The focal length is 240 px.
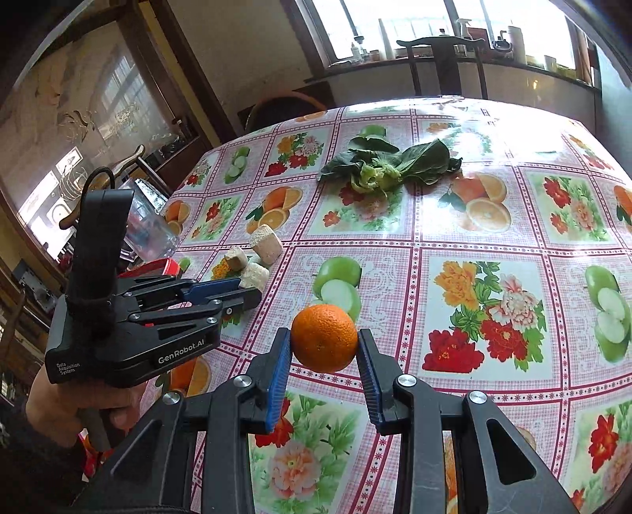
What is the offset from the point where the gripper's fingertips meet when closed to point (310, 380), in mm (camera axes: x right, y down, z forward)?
(-10, 39, 27)

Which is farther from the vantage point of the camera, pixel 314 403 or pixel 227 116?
pixel 227 116

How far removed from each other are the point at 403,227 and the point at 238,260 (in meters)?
0.171

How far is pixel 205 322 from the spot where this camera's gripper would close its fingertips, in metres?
0.075

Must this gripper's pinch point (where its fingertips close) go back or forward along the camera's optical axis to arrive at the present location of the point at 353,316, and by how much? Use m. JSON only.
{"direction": "forward", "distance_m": 0.049}

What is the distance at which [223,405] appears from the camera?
0.064 m

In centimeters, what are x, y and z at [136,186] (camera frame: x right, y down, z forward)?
(-29.5, -13.5, 28.3)

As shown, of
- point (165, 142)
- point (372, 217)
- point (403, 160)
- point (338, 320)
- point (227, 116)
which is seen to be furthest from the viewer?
point (227, 116)

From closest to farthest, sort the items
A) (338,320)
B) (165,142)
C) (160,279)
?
(338,320), (160,279), (165,142)

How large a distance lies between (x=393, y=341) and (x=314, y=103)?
1.631 metres

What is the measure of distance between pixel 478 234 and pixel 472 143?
6.20 inches

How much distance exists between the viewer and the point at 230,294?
7.19 inches

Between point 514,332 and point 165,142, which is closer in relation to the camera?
point 514,332

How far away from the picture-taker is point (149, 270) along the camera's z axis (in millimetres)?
312

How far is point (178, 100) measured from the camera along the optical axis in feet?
3.588

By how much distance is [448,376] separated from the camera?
0.417 ft

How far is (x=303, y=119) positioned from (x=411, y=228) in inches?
12.28

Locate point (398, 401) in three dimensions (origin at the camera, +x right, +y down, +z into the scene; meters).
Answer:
(0.026, 0.045, 0.073)

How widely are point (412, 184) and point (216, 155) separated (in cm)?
40.5

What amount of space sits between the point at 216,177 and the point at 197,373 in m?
0.368

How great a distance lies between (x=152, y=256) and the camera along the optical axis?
1.112 ft

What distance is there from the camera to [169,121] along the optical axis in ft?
3.847

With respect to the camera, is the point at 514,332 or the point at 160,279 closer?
the point at 514,332

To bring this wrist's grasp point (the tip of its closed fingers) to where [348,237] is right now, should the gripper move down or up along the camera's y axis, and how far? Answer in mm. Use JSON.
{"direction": "up", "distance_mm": 70}

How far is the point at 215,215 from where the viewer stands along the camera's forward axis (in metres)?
0.370

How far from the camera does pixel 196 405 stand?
6.7 centimetres

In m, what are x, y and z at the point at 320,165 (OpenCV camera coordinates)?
(-0.003, -0.151, 0.324)
